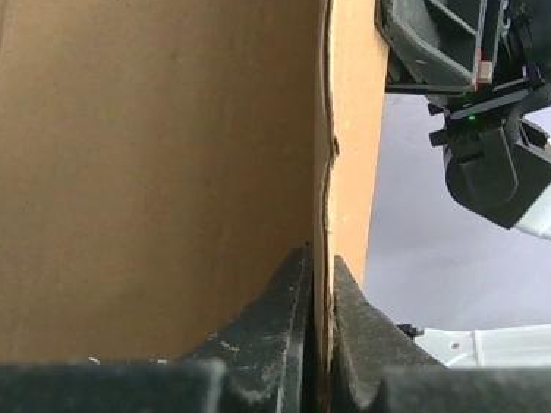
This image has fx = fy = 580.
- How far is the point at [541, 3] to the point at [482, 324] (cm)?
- Approximately 58.8 centimetres
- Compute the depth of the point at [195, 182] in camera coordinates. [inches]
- Approximately 6.6 inches
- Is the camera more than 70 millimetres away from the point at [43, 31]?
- Yes
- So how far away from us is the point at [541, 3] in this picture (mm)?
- Approximately 330 millimetres
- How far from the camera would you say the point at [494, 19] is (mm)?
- Approximately 266 millimetres
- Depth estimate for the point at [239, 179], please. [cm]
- Approximately 16.7 centimetres
